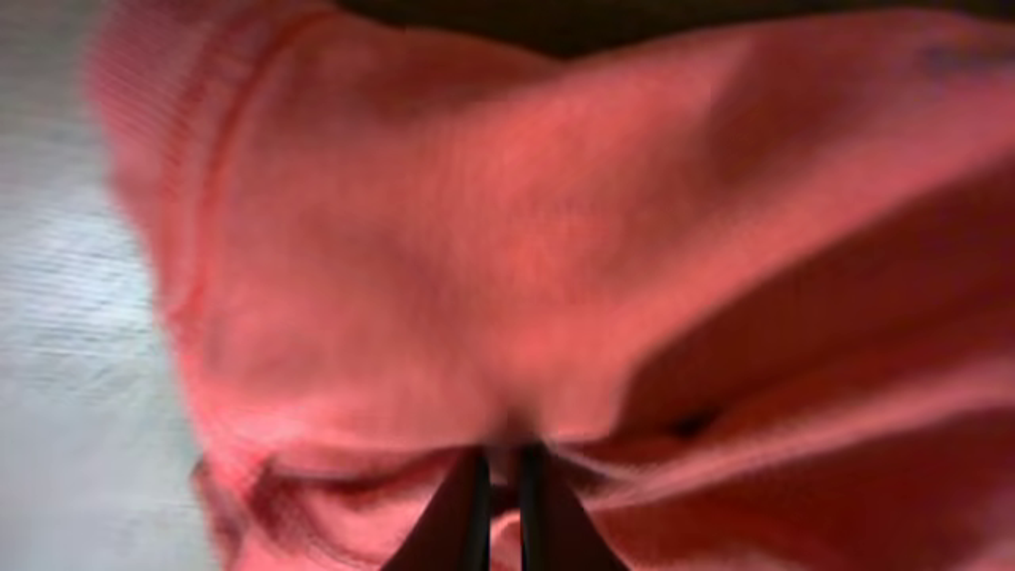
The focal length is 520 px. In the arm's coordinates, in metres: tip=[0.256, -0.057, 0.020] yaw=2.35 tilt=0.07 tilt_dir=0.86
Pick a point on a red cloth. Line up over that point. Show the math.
Red cloth: pixel (498, 246)
Going straight down, the gripper lands at: (504, 416)
Offset right in the image ≈ -0.002 m
Offset up in the image ≈ 0.035 m
Image right, in the arm's axes = (cos(yaw), sin(yaw)) = (cos(2.35), sin(2.35)) = (-0.703, 0.711)
Image up, in the arm's axes = (-sin(yaw), cos(yaw)) = (-0.711, -0.703)
Move = offset right * image right + offset up * image up = -0.002 * (-0.703, 0.711) + 0.035 * (-0.711, -0.703) = (-0.023, -0.026) m
New position = tip + move = (0.256, -0.057) + (-0.023, -0.026) = (0.233, -0.083) m
Length of the move = sqrt((-0.023)^2 + (-0.026)^2) = 0.035 m
Lined up before the move (within 0.02 m)? 0.035 >= 0.02, so no
